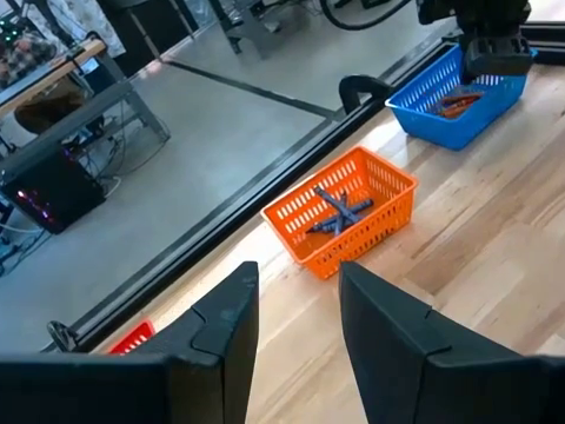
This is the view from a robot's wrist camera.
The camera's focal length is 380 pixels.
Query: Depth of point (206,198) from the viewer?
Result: 2329 millimetres.
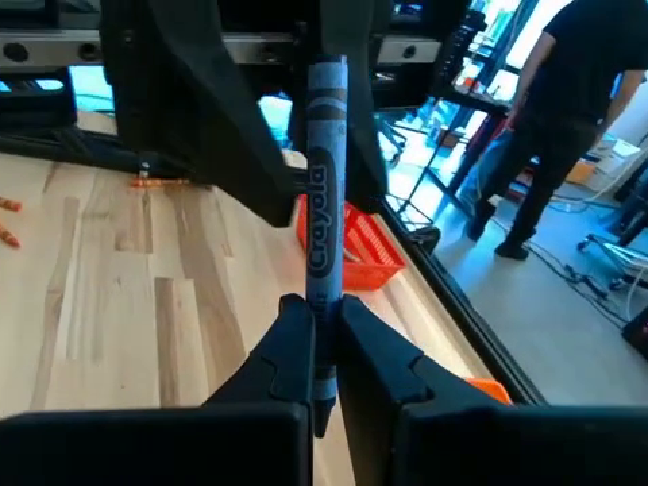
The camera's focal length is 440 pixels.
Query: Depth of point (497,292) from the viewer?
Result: 2660 millimetres.
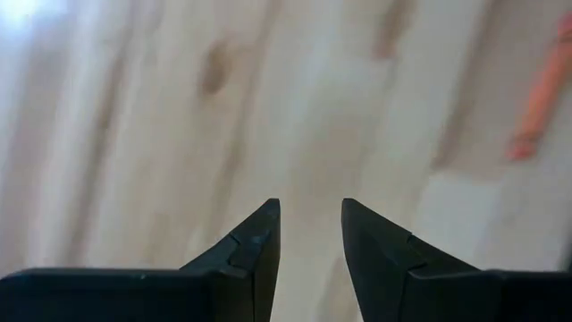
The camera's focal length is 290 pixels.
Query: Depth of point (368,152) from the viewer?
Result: 188 millimetres.
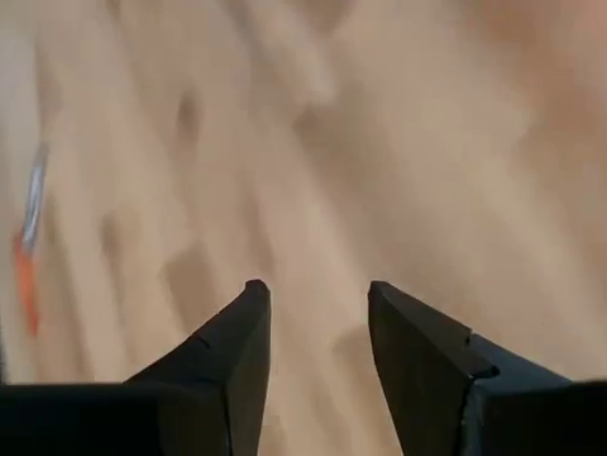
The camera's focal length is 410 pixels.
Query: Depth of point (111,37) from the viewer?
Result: 370 millimetres.
